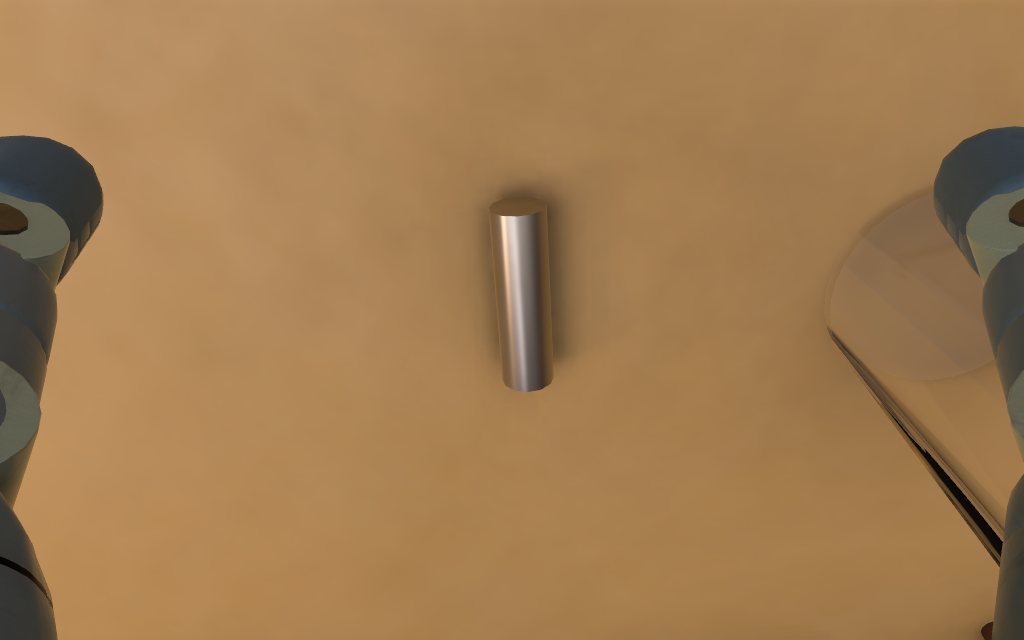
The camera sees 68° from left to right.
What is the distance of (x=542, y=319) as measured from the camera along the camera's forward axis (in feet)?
0.72

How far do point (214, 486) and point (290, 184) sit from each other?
11.8cm

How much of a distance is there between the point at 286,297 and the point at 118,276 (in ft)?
0.17

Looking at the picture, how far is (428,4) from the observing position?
0.19 metres

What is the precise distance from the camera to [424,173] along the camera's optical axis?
213 mm

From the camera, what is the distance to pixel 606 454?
0.26 meters

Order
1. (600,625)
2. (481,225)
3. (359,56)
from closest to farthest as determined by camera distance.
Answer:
(359,56) < (481,225) < (600,625)

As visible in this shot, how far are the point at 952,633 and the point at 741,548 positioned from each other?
101 millimetres

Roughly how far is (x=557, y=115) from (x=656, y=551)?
16.5cm

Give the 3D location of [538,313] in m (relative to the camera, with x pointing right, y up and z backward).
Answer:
(0.008, 0.002, -0.217)

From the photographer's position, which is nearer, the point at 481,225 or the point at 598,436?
the point at 481,225

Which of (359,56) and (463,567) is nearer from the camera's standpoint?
(359,56)

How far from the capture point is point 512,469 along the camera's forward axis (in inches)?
10.34

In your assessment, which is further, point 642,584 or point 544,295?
point 642,584

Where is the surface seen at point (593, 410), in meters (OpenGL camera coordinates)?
(0.027, -0.030, -0.251)

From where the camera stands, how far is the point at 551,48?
19.7 centimetres

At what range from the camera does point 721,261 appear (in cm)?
22.5

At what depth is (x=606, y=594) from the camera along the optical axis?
0.29 m

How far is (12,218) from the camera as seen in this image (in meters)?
0.09

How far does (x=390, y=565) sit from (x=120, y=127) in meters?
0.17

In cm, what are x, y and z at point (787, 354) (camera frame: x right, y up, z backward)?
(8.8, -1.1, -24.0)

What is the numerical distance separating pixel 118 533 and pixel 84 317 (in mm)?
90

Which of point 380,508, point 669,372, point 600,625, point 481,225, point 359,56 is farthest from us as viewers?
point 600,625
